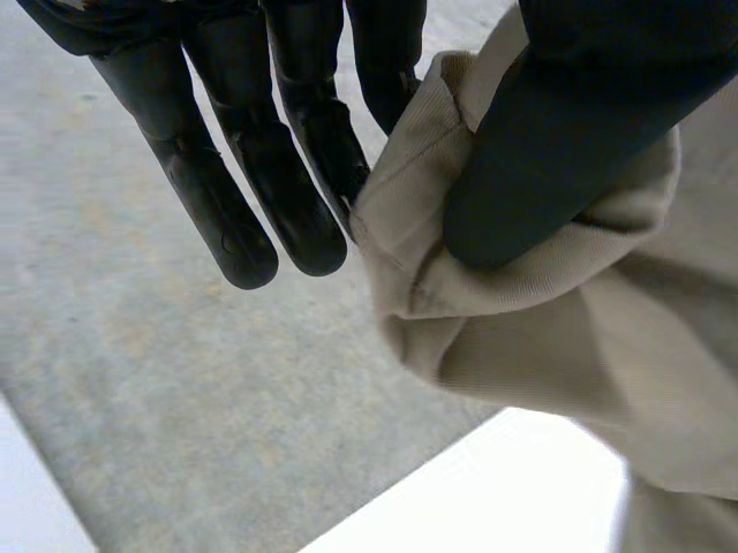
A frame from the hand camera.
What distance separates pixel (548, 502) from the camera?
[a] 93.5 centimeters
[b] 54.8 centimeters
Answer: [b]
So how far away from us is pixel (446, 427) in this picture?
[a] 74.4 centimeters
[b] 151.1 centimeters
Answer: [a]
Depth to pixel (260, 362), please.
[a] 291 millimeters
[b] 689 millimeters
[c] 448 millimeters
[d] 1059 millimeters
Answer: [b]
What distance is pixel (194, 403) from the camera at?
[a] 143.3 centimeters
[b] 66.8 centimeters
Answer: [b]
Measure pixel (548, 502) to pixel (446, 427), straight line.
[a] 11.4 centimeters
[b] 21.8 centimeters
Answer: [b]
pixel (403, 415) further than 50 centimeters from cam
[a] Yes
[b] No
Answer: [a]
